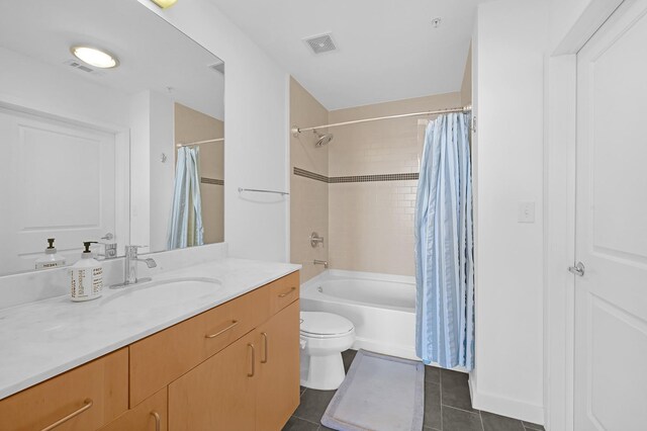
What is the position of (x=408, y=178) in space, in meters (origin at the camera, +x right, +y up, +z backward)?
(0.95, 0.41, -3.05)

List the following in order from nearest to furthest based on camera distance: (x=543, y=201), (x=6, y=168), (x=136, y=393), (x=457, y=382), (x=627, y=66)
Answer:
(x=136, y=393) → (x=6, y=168) → (x=627, y=66) → (x=543, y=201) → (x=457, y=382)

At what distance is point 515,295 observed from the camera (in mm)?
1551

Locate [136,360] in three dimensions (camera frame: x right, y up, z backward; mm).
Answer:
(-471, -366, -694)

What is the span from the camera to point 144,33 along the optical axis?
129 cm

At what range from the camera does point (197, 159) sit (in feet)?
5.19

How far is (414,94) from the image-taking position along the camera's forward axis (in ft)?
9.60

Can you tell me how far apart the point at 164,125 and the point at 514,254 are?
2.01 metres

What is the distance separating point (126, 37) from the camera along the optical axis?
4.03 ft

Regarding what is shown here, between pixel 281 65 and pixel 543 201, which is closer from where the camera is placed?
pixel 543 201

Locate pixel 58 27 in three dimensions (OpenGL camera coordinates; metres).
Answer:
(-0.98, 0.69, -1.01)

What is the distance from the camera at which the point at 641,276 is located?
97cm

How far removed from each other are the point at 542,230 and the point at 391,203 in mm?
1687

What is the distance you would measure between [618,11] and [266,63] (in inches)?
77.0

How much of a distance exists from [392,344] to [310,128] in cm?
201

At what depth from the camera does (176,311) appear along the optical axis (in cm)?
84

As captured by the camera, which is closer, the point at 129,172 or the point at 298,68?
the point at 129,172

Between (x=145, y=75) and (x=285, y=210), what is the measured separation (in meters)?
1.38

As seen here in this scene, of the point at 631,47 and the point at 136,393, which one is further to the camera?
the point at 631,47

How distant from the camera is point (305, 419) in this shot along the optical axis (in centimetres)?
156

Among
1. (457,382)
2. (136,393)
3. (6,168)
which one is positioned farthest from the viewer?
(457,382)

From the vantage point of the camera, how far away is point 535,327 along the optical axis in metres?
1.52

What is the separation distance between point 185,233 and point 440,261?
1.63m
